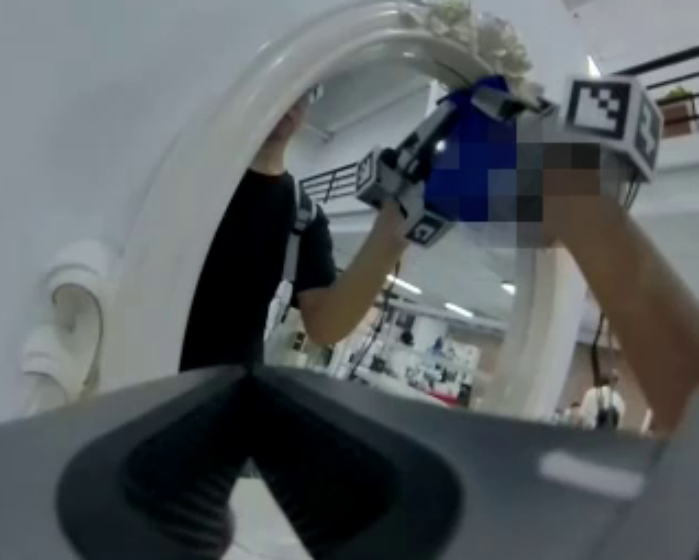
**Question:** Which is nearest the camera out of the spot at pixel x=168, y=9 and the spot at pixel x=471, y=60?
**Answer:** the spot at pixel x=168, y=9

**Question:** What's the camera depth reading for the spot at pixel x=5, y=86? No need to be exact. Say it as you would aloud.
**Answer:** eleven centimetres

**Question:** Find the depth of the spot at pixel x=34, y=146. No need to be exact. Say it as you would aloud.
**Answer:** fourteen centimetres

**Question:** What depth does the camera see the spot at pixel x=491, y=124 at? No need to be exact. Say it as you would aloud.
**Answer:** thirty-four centimetres

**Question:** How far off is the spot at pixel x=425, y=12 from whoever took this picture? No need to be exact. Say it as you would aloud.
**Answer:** twenty-eight centimetres

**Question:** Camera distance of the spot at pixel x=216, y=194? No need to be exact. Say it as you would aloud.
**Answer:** nineteen centimetres

